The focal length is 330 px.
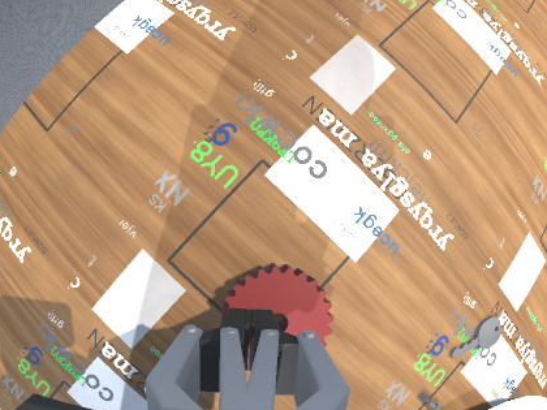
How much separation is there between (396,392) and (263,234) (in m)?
0.14

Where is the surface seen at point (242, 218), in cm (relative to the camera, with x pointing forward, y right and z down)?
(17.6, -1.7, 0.7)

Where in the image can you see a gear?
(283, 300)

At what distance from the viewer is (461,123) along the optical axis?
0.635 ft

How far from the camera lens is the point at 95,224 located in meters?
0.17

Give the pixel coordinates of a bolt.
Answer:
[430, 402]

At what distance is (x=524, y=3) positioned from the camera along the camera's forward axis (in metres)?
0.22

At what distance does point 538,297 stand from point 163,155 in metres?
0.29

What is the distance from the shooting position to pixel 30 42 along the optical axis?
1058mm

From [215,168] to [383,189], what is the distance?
0.319ft

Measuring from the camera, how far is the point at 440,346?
0.18 m

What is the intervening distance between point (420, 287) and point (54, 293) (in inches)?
8.87

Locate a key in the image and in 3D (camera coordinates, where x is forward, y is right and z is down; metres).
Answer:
(482, 337), at (0.180, 0.146, 0.089)

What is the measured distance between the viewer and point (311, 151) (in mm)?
182

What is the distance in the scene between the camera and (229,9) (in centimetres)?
18.5

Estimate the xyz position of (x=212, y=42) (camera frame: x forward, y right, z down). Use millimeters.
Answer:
(182, -36, -101)

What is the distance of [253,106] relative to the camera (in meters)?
0.18
